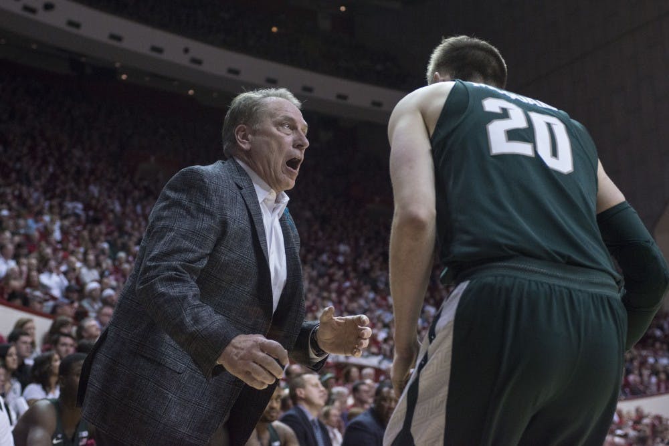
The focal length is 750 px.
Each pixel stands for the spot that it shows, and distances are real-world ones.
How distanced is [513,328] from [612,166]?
1705cm

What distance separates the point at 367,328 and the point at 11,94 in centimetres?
1788

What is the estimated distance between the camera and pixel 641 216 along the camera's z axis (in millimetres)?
16875

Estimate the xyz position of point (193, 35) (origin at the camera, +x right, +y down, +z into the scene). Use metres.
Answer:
(-3.54, -4.73, 18.92)

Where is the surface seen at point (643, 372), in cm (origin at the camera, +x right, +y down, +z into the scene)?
(569, 276, 1386)

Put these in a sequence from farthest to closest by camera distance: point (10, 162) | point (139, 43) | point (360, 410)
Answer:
point (139, 43)
point (10, 162)
point (360, 410)

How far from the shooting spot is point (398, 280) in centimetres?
159

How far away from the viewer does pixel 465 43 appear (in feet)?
6.36

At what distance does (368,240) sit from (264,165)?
1796cm

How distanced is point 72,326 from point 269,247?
580 centimetres

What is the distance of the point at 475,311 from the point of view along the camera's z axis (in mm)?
1472

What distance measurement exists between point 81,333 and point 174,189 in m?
4.90

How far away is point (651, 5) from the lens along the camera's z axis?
16625 millimetres

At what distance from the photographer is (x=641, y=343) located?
16.8m

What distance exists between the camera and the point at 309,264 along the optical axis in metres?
16.9

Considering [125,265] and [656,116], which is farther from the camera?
[656,116]

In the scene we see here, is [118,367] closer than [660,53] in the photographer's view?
Yes

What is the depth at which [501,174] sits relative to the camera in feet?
5.25

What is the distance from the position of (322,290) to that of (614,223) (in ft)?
44.2

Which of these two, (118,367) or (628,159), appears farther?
(628,159)

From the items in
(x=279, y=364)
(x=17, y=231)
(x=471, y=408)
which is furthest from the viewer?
(x=17, y=231)

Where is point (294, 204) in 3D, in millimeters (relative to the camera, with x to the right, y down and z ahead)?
(-1078, -481, 20047)

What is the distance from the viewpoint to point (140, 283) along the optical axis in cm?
187
